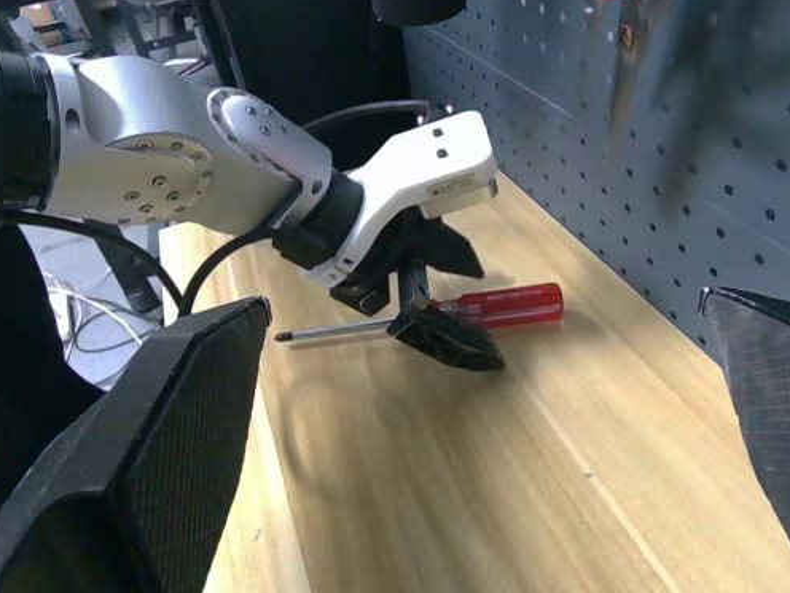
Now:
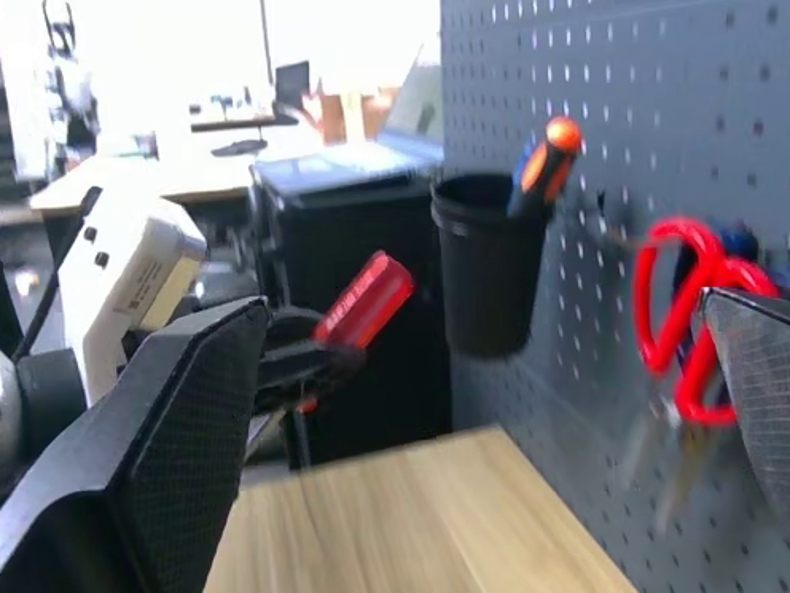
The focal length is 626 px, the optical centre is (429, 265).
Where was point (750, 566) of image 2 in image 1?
[698, 183]
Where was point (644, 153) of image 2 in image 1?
out of view
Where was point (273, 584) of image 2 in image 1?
[235, 292]
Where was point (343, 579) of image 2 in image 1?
[303, 280]
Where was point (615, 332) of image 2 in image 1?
out of view
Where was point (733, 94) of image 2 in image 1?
out of view
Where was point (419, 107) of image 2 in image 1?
out of view
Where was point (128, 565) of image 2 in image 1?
on the gripper
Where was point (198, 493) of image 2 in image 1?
on the gripper
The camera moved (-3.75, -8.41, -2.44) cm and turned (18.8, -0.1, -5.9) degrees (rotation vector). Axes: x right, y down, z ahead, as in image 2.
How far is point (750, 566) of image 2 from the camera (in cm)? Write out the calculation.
Same point in image 1: (698, 183)
Lens distortion: small
Corrected for the turn = (698, 183) rotated by (-18.8, 0.1, 5.9) degrees = (701, 419)
Disparity in y = 419 - 566 = -147 px
Pixels from centre = 419 - 265 = 154 px
Depth = (focal length * move down - pixels from centre * move ahead) / disparity = (626 * (-8.41) - 154 * (-2.44)) / (-147) = (-5264.66 - (-375.76)) / (-147) = -4888.9 / (-147) = 33.3 cm
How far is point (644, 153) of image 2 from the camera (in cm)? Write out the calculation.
Same point in image 1: out of view, so can't triangulate
Depth by eye ~ 35.7 cm
